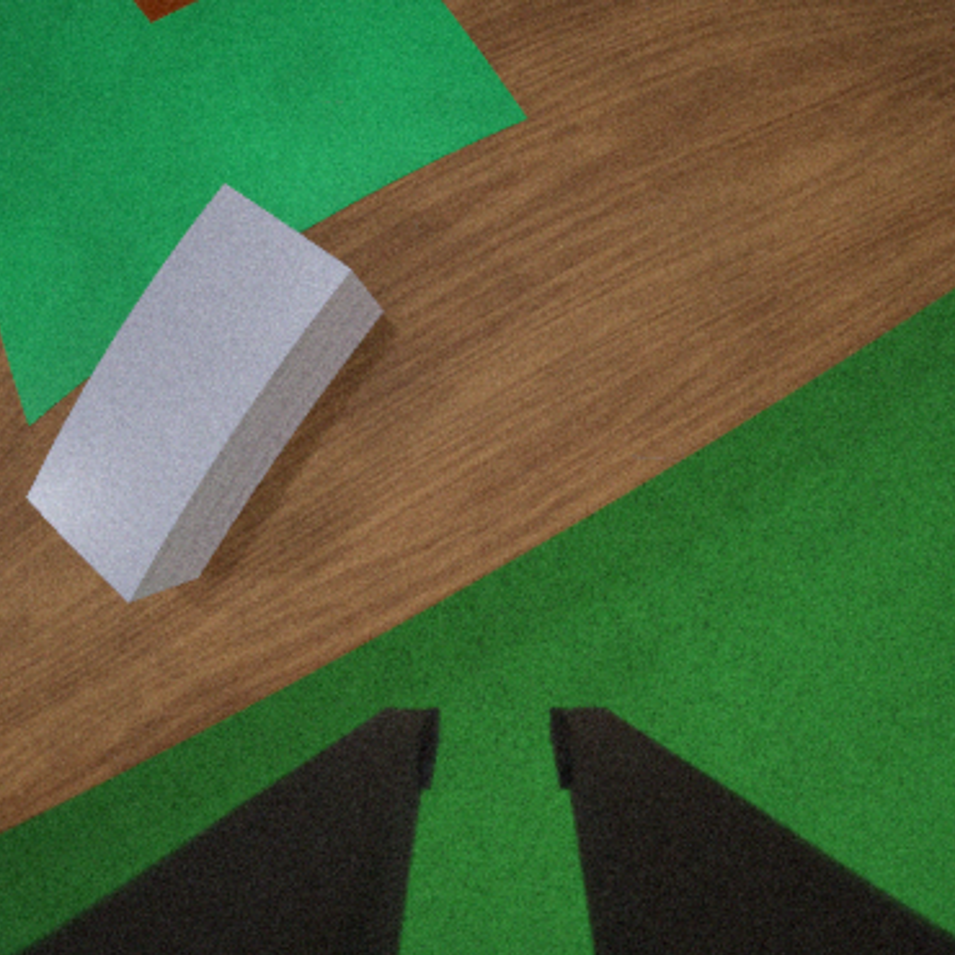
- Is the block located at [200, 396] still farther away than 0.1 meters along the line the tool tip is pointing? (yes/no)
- no
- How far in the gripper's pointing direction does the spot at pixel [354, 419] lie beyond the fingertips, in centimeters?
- For the fingertips to be even with the spot at pixel [354, 419], the arm must advance 12.6 centimeters.
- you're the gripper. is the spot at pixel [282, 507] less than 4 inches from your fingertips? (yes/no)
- no
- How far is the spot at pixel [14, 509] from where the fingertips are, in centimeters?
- Right now, the spot at pixel [14, 509] is 25.9 centimeters from the gripper tips.
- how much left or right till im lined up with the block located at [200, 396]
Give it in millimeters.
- Relative to the jaws, the side-to-side position of the block located at [200, 396] is 91 millimeters to the left.
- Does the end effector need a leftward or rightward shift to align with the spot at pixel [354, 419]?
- In this image, the spot at pixel [354, 419] sits on the gripper's left.
